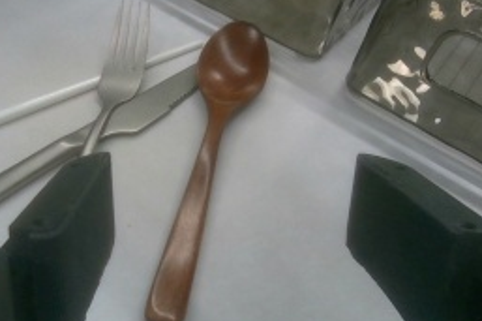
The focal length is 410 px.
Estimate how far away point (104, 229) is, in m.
0.094
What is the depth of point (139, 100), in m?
0.229
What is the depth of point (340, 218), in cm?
19.3
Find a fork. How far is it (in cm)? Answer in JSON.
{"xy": [120, 74], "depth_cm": 23.9}
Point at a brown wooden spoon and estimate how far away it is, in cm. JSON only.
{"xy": [235, 55], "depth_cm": 23.1}
